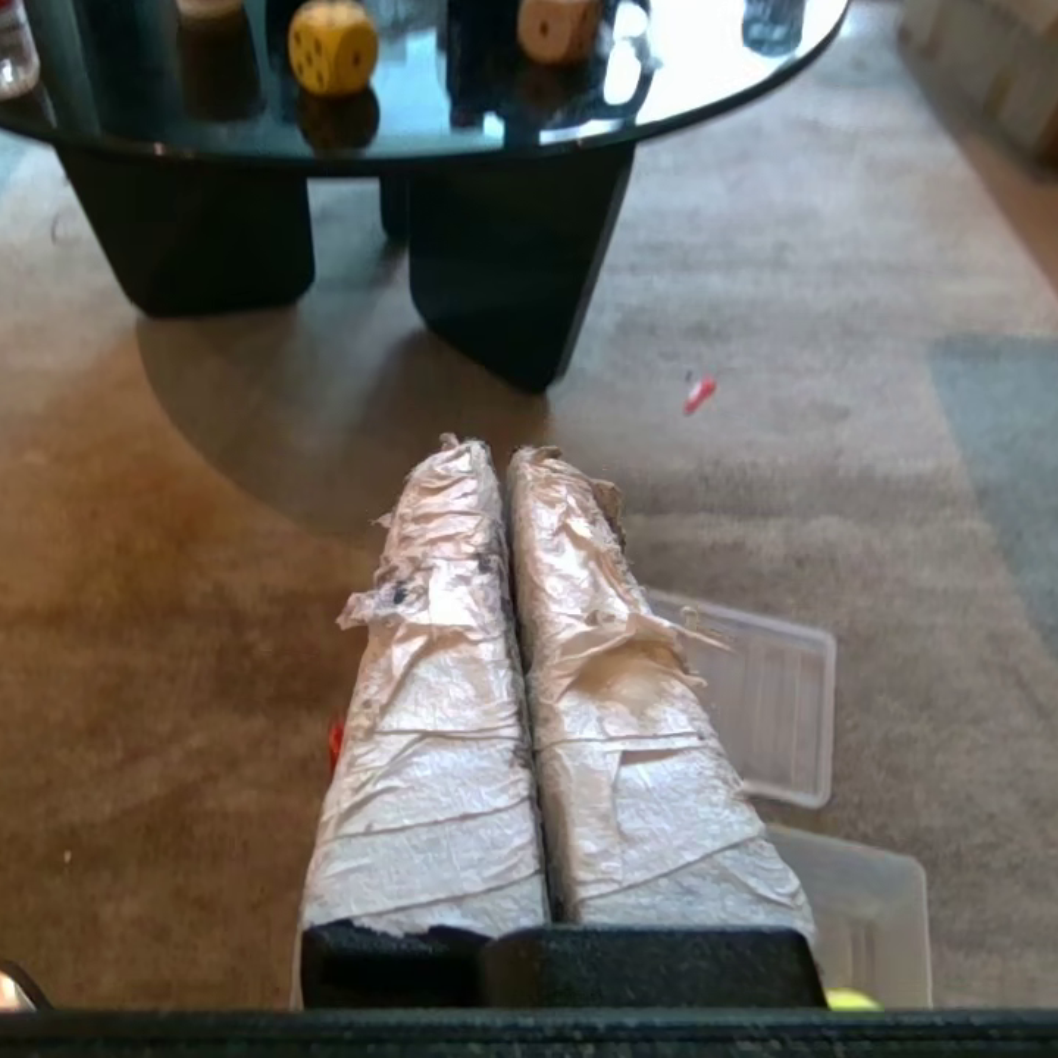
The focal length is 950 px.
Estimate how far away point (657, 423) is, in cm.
109.5
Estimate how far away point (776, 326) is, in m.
1.216
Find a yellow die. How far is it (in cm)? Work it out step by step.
Position in the image: (326, 75)
Opposite edges: (288, 48), (378, 48)
Apparent span = 378 - 288 = 90 px
Real span ≈ 6.5 cm
Distance from the camera = focal length · real span / apparent span = 950 · 6.5 / 90 = 68.6 cm
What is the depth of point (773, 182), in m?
1.454
